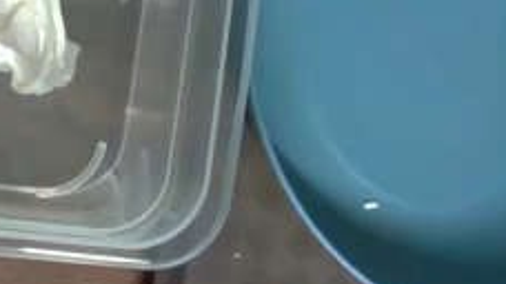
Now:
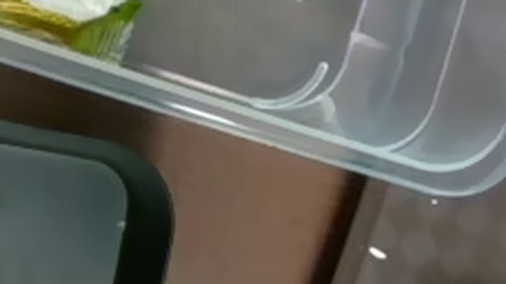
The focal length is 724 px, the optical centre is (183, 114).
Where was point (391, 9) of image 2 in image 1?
[160, 80]
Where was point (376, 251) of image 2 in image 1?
out of view
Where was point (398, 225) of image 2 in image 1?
out of view
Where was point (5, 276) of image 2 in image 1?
out of view
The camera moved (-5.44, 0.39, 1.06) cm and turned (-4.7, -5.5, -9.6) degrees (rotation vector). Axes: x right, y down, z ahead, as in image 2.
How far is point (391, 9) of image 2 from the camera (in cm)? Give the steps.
Match in image 1: (160, 80)
Lens distortion: small
Corrected for the turn = (160, 80) rotated by (4.7, 5.5, 9.6) degrees = (240, 23)
Shift in x = 240 - 391 = -151 px
Pixels from centre = 240 - 183 = 57 px
Depth = (focal length · move right - pixels from centre · move ahead) / shift = (724 · (-5.44) - 57 · 1.06) / (-151) = (-3938.56 - 60.42) / (-151) = -3998.98 / (-151) = 26.5 cm
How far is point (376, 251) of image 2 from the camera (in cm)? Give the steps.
Match in image 1: out of view, so can't triangulate
Estimated depth ≈ 26.9 cm
